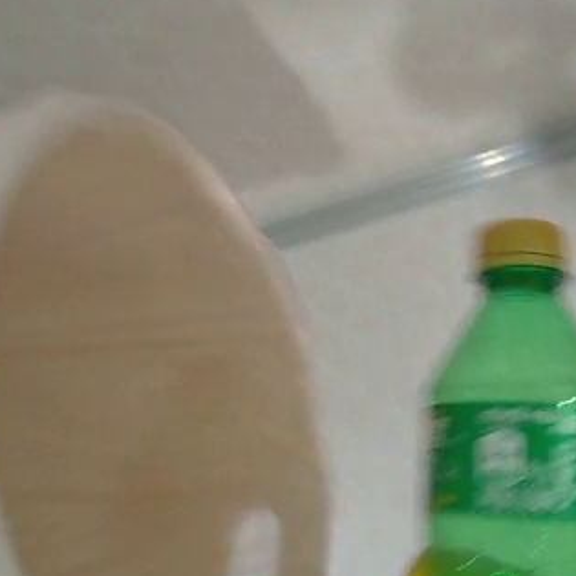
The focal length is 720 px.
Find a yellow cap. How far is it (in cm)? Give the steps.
Position in the image: (518, 240)
Endpoints: (481, 245), (561, 243)
Size in pixels = sqrt((561 - 481)^2 + (245 - 243)^2) = 80 px
Actual size ≈ 2.7 cm
Distance from the camera = focal length * actual size / size in pixels = 720 * 2.7 / 80 = 24.3 cm
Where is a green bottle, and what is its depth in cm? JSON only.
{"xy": [531, 485], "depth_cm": 20.2}
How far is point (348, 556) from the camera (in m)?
0.779
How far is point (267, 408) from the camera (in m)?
0.422
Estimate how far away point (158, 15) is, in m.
0.549
